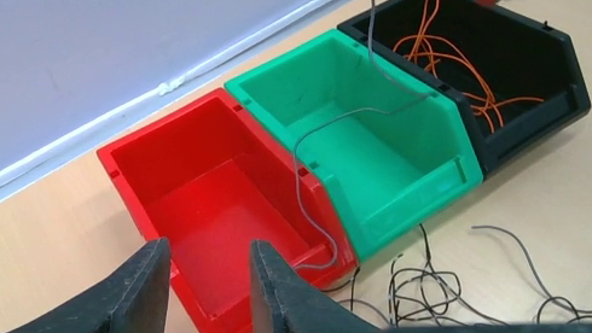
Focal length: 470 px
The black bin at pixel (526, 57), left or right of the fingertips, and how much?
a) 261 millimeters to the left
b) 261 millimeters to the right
b
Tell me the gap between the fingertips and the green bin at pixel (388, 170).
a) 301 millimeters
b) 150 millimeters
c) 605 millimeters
a
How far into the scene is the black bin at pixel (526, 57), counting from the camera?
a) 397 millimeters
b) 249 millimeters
a
